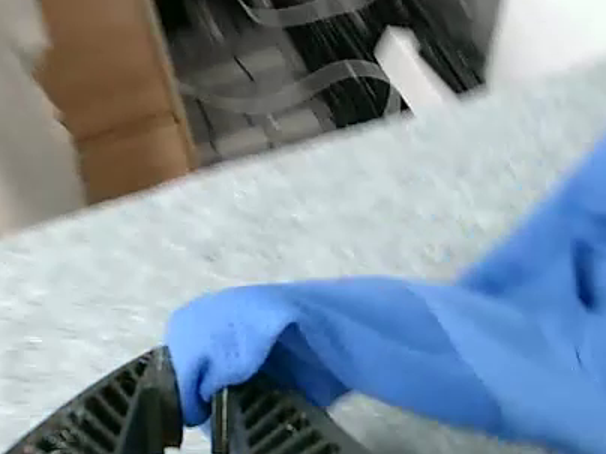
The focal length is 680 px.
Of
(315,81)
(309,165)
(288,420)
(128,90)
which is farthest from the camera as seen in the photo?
(315,81)

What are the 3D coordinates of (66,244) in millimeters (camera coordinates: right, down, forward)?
(-184, 14, 514)

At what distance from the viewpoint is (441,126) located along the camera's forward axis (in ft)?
1.741

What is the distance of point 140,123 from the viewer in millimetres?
1097

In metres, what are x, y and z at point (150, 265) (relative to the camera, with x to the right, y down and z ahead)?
(-0.112, 0.029, 0.491)

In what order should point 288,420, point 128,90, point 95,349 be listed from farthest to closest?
point 128,90
point 95,349
point 288,420

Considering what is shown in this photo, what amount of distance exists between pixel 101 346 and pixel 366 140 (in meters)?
0.251

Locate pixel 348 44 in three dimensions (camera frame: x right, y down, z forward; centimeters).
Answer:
(10.4, -42.8, 164.6)

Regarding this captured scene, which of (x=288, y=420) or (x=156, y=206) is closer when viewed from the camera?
(x=288, y=420)

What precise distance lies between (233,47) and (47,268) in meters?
1.378

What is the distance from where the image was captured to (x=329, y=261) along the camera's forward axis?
0.470m

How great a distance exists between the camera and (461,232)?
47.0cm

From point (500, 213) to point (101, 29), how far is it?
0.696m

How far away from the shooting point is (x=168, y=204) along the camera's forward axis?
52.5cm

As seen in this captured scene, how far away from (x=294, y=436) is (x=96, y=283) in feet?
1.350

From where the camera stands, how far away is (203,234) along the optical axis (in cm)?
50.1

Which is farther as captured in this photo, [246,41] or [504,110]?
[246,41]

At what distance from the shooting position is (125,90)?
1.044 m

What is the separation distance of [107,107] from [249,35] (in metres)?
0.831

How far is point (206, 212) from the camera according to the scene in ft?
1.684

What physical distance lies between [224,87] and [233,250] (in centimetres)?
126.9

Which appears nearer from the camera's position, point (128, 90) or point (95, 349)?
point (95, 349)

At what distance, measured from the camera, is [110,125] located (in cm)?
108.2
